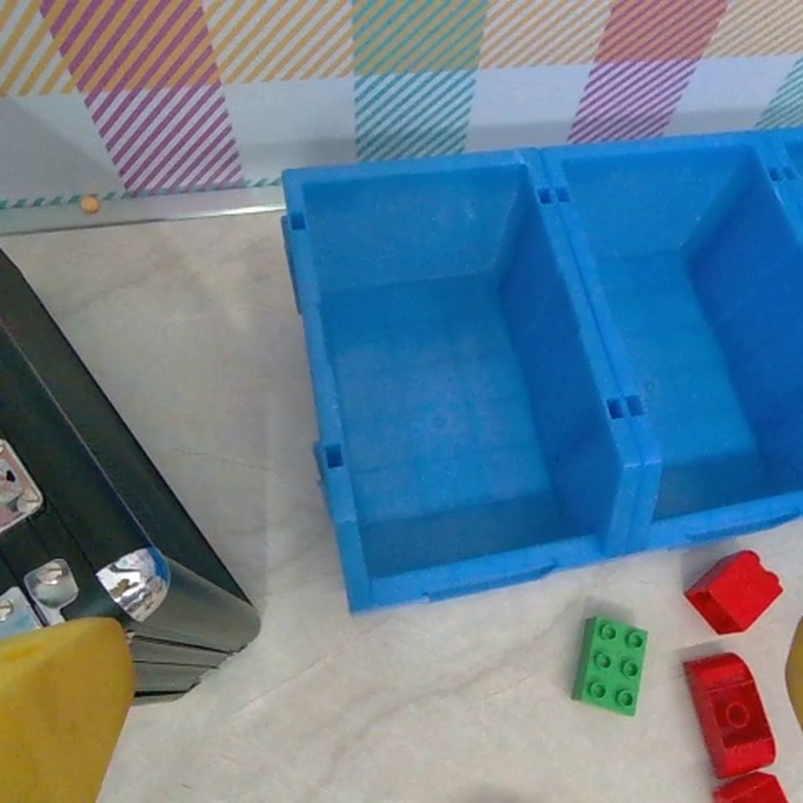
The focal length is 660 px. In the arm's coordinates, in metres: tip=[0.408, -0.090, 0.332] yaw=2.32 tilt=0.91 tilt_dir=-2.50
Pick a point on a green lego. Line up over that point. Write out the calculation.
Green lego: at (613, 664)
Where the gripper would land: (385, 700)
Gap right in the image ≈ 0.129 m
Gap up in the image ≈ 0.017 m
Image right, in the arm's axes = (cos(yaw), sin(yaw)) = (cos(2.32), sin(2.32)) = (-0.681, 0.732)
Image up, in the arm's axes = (-sin(yaw), cos(yaw)) = (-0.732, -0.681)
Move = gap right × image right + gap up × image up = 0.129 × (-0.681, 0.732) + 0.017 × (-0.732, -0.681) = (-0.100, 0.083) m
New position = tip + move = (0.408, -0.090) + (-0.100, 0.083) = (0.308, -0.007) m
Distance to move = √((-0.100)² + 0.083²) = 0.130 m
Lined up before moving (within 0.02 m)? 0.130 ≥ 0.02, so no
